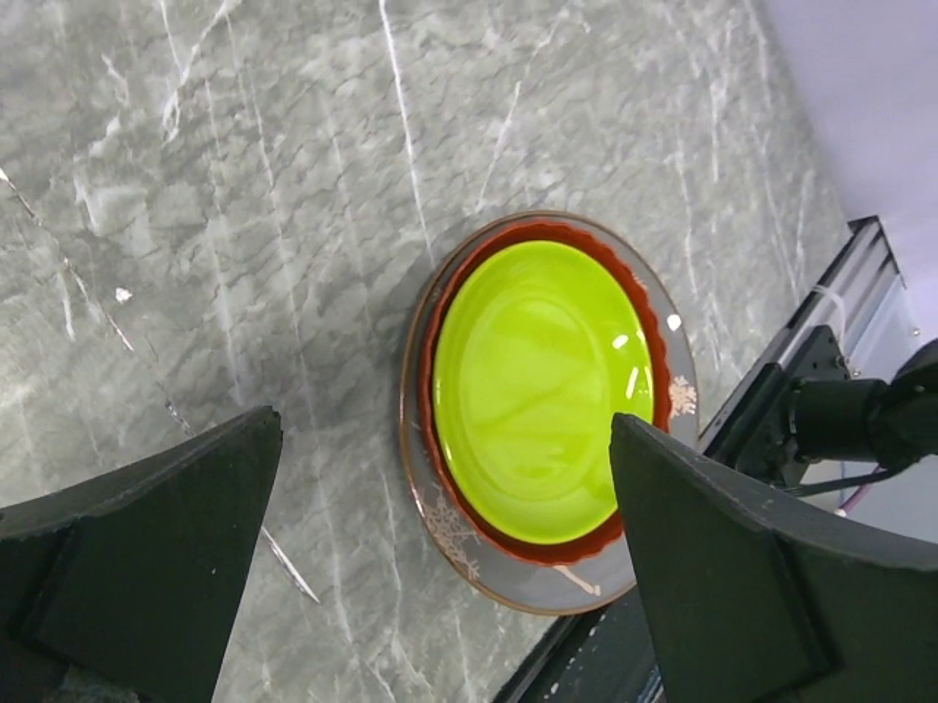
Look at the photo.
With respect to the fingertips, the gold-patterned plate seen at <581, 586> shows up on the right side of the frame.
As the camera sees it, getting the gold-patterned plate seen at <581, 586> to the lime green plate seen at <543, 350> takes a move of 0.019 meters left, 0.123 meters up and 0.006 meters forward.
